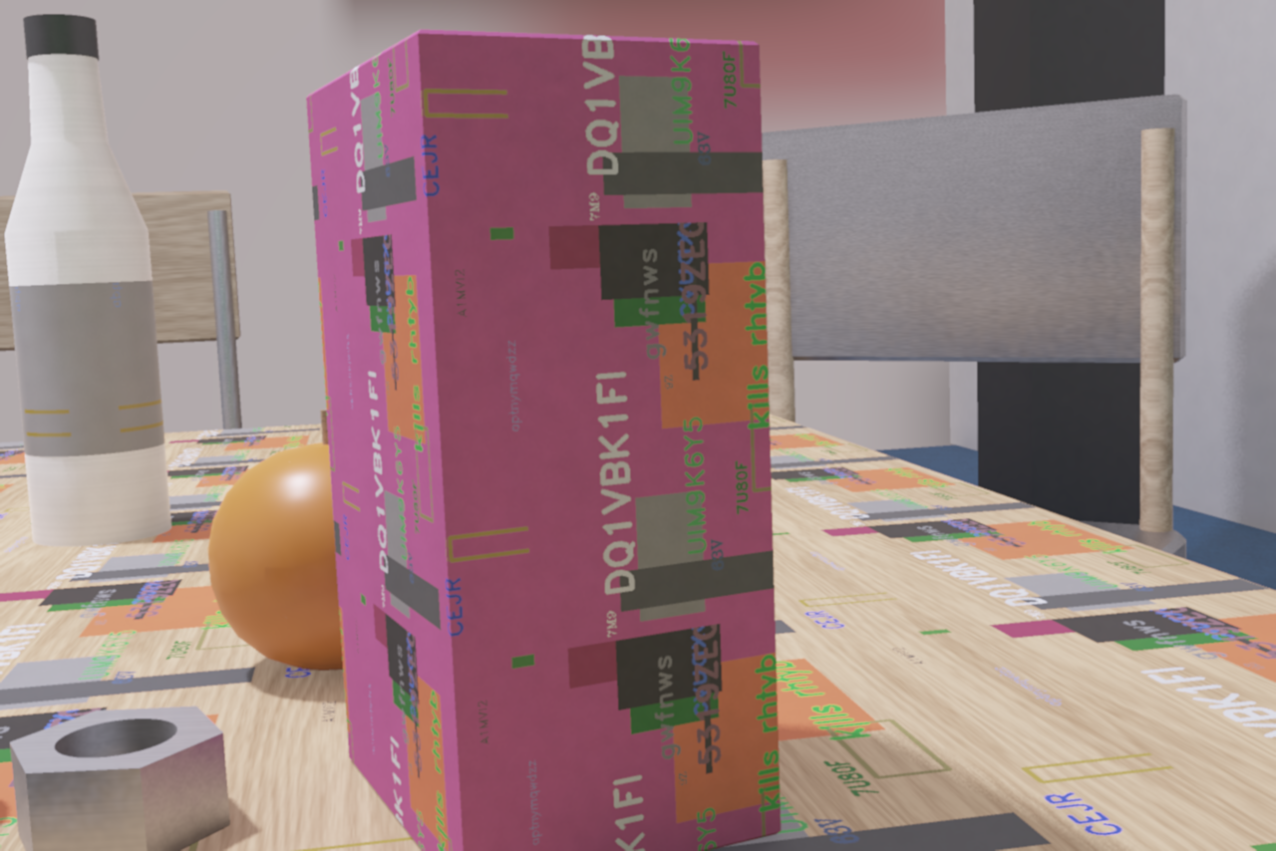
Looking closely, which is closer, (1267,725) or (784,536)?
(1267,725)

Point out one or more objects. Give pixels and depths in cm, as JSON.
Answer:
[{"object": "box", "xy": [551, 437], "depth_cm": 25.0}]

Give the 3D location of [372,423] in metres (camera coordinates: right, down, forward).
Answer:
(-0.054, -0.001, 0.284)

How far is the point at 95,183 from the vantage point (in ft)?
1.997

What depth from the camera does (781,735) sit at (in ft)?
1.105

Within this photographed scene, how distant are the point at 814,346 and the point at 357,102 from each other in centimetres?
119.2

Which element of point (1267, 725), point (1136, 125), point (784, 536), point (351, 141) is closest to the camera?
point (351, 141)

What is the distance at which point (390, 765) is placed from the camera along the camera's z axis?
294mm

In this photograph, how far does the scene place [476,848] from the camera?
0.824 feet

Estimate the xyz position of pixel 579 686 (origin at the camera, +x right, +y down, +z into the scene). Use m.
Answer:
(-0.011, 0.048, 0.257)

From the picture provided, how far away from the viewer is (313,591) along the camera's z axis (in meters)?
0.376

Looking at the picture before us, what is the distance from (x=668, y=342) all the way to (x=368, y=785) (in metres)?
0.130

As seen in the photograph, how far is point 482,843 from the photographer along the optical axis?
0.252 m

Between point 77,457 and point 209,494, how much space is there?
139 mm

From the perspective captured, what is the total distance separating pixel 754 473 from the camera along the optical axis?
0.882ft

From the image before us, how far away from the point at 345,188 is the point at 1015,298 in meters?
1.118

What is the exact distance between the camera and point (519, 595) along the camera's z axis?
0.250 metres

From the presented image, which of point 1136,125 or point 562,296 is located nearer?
point 562,296
